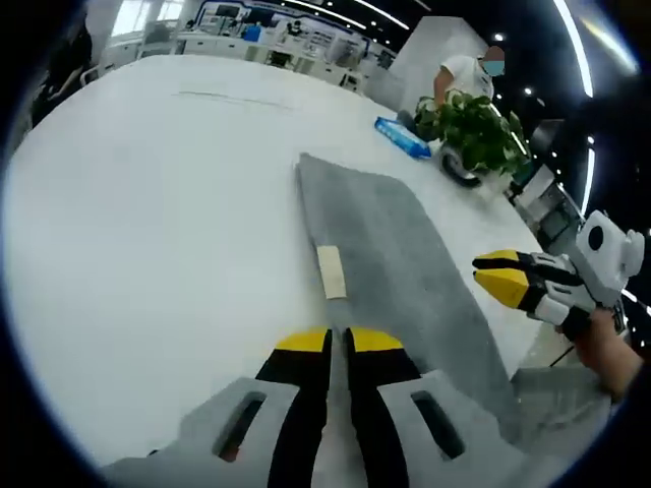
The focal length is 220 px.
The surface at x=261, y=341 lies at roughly 0.12 metres from the camera.
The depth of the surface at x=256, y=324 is 0.12 metres.
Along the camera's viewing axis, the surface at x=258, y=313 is 0.13 metres out.
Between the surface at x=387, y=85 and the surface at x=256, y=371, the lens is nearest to the surface at x=256, y=371.
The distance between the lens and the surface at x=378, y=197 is 0.26 metres.
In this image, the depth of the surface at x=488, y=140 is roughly 0.44 metres.
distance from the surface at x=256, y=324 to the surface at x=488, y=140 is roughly 0.66 metres
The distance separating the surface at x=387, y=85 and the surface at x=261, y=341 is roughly 2.51 metres.
